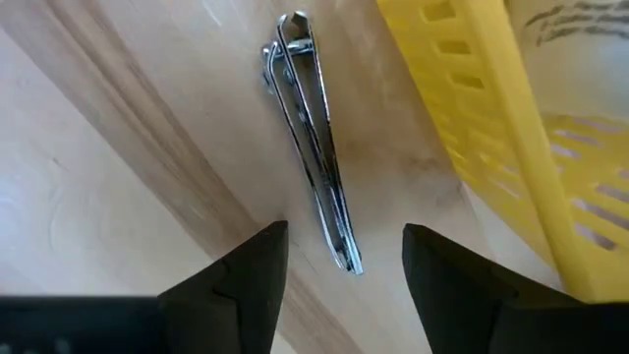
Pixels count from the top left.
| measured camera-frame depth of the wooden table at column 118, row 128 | 8.5 cm |
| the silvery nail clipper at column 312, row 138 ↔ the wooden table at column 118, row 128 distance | 5.3 cm |
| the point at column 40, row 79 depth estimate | 7.8 cm |
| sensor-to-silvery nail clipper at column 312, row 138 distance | 9.6 cm |
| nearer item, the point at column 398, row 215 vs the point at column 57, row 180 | the point at column 57, row 180 |
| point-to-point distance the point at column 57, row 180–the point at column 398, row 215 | 10.3 cm |
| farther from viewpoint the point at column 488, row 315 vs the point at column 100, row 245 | the point at column 100, row 245 |
